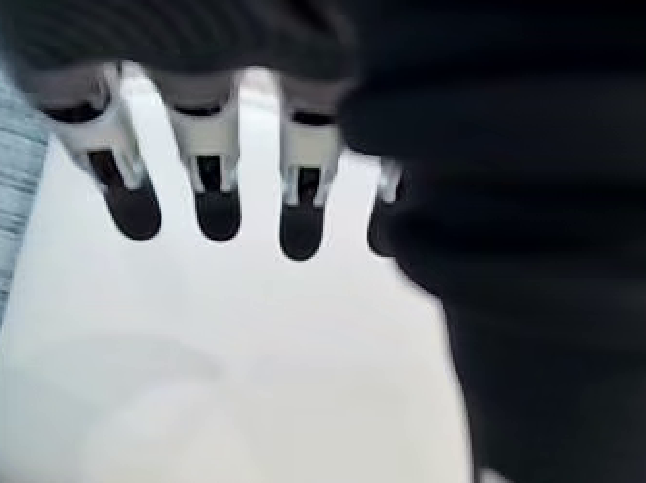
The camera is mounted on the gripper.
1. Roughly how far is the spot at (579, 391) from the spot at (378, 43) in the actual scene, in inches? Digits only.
1.5
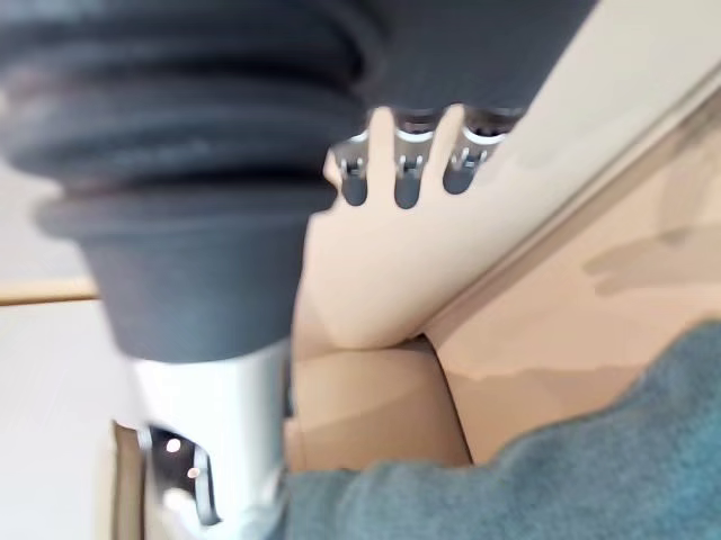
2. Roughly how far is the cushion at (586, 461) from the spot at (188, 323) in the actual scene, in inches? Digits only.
5.1
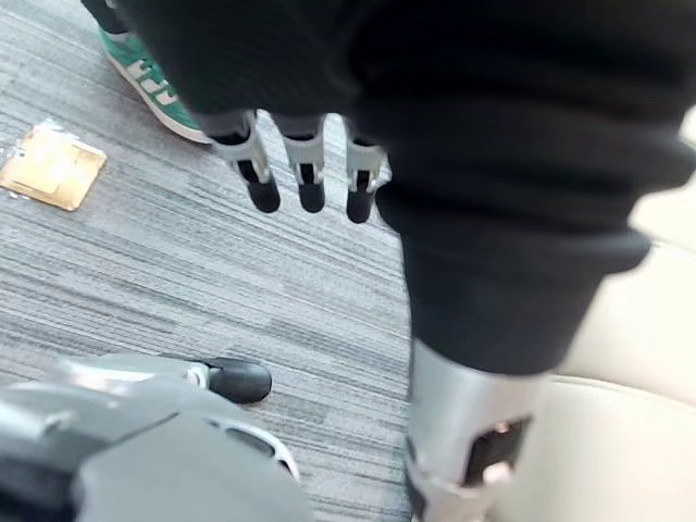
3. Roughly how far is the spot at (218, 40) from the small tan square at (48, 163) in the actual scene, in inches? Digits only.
24.3
